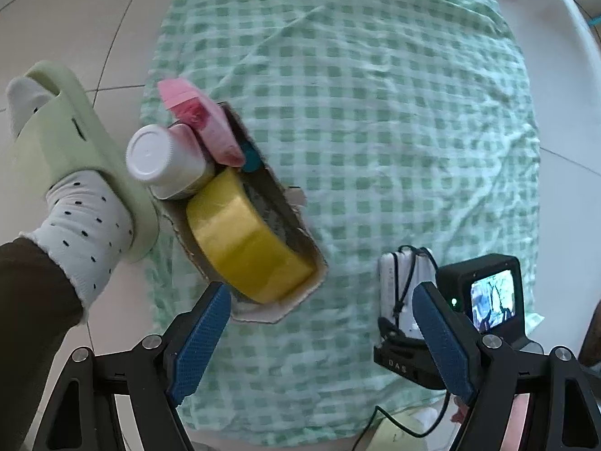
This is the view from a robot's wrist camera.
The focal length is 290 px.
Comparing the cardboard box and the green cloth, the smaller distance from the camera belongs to the cardboard box.
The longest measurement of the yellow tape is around 10.4 cm.
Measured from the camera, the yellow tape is 18.9 cm away.
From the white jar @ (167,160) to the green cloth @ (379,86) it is 28.2 cm.
